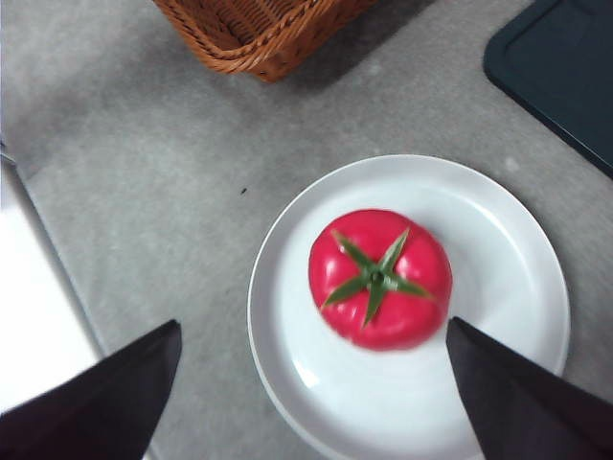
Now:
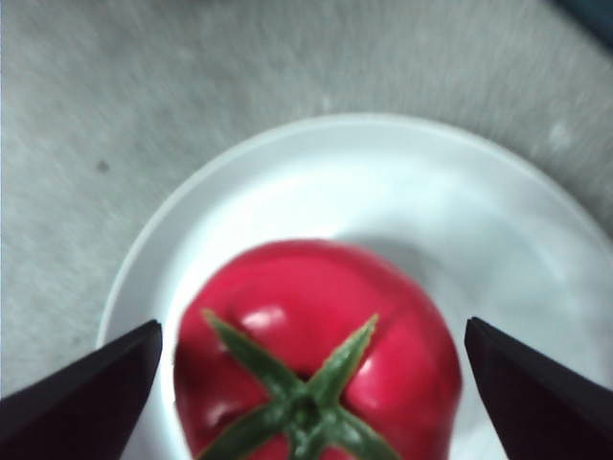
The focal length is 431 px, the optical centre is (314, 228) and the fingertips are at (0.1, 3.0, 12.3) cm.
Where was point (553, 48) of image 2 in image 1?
[506, 117]
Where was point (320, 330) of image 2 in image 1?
[382, 242]
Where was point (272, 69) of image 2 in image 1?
[345, 133]
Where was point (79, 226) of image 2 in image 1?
[229, 225]
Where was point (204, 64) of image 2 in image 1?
[304, 132]
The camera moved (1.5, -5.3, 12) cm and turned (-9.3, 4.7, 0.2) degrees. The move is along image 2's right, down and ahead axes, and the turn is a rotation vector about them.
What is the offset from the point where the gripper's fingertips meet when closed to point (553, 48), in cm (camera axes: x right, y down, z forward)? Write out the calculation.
In image 1: (506, 117)
Lens distortion: small
Corrected for the turn = (506, 117) rotated by (9.3, -4.7, -0.2) degrees = (474, 43)
Parallax in x = 474 − 553 = -79 px
Pixels from centre = 474 − 314 = 160 px
Depth = (focal length × move right − pixels from centre × move ahead) ÷ parallax = (431 × 1.5 − 160 × 12) ÷ (-79) = (646.5 − 1920) ÷ (-79) = -1273.5 ÷ (-79) = 16.1 cm
Right of the camera = (x − centre x) × depth ÷ focal length = (553 − 314) × 16.1 ÷ 431 = 8.9 cm
Down from the camera = (y − centre y) × depth ÷ focal length = (48 − 228) × 16.1 ÷ 431 = -6.7 cm
From the fingertips = (right, down, depth) − fingertips = (8.9, -6.7, 16.1) − (0.1, 3.0, 12.3) = (8.8, -9.7, 3.8) cm
Between the fingers? no
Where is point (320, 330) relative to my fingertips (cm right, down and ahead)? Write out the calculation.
In image 1: (382, 242)
Lens distortion: small
Corrected for the turn = (382, 242) rotated by (9.3, -4.7, -0.2) degrees = (346, 172)
Parallax in y = 172 − 330 = -158 px
Pixels from centre = 172 − 228 = -56 px
Depth = (focal length × move down − pixels from centre × move ahead) ÷ parallax = (431 × (-5.3) − (-56) × 12) ÷ (-158) = (-2284.3 − (-672)) ÷ (-158) = -1612.3 ÷ (-158) = 10.2 cm
Right of the camera = (x − centre x) × depth ÷ focal length = (320 − 314) × 10.2 ÷ 431 = 0.1 cm
Down from the camera = (y − centre y) × depth ÷ focal length = (330 − 228) × 10.2 ÷ 431 = 2.4 cm
From the fingertips = (right, down, depth) − fingertips = (0.1, 2.4, 10.2) − (0.1, 3.0, 12.3) = (0.0, -0.6, -2.1) cm
Between the fingers? maybe
